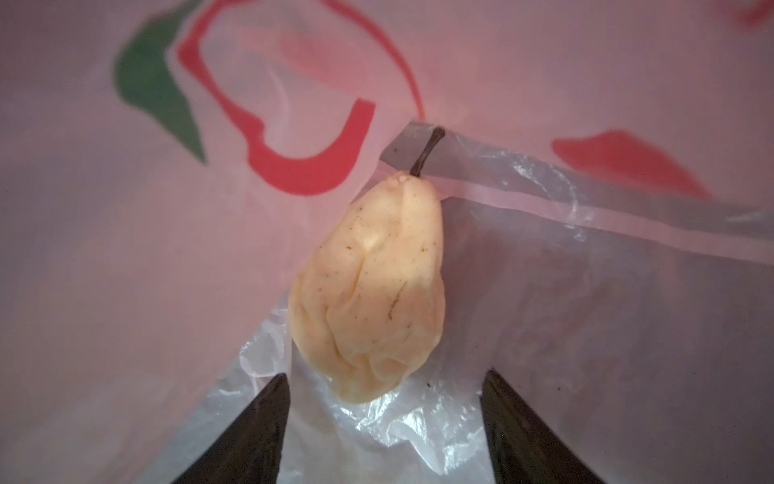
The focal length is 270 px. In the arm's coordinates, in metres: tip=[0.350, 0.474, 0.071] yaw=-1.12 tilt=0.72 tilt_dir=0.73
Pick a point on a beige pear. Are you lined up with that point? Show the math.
Beige pear: pixel (373, 293)
Spot straight below the gripper: (385, 382)
Error right in the picture ≈ -0.003 m
Error up in the picture ≈ 0.031 m
Picture right, in the arm's axes = (cos(yaw), sin(yaw)) = (cos(-1.12), sin(-1.12)) = (0.436, -0.900)
Picture up, in the arm's axes = (-sin(yaw), cos(yaw)) = (0.900, 0.436)
Move = error right × picture right + error up × picture up = -0.003 × (0.436, -0.900) + 0.031 × (0.900, 0.436) = (0.027, 0.016) m
Goal = tip + move = (0.350, 0.474) + (0.027, 0.016) = (0.377, 0.490) m
Distance to move = √(0.027² + 0.016²) = 0.031 m
Lined up (within 0.02 m)? 0.031 ≥ 0.02, so no
